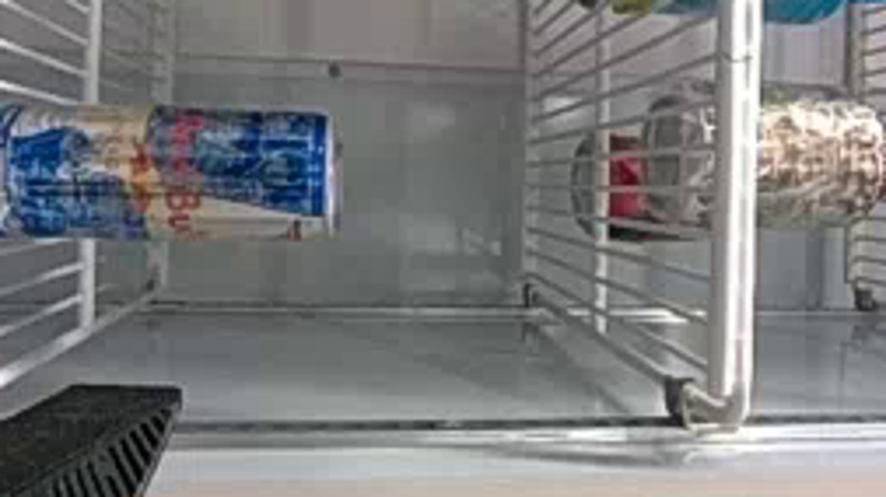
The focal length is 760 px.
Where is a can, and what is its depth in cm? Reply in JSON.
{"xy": [152, 173], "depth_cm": 28.4}
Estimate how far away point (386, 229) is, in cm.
59.9
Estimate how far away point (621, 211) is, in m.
0.44
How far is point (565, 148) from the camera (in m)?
0.61
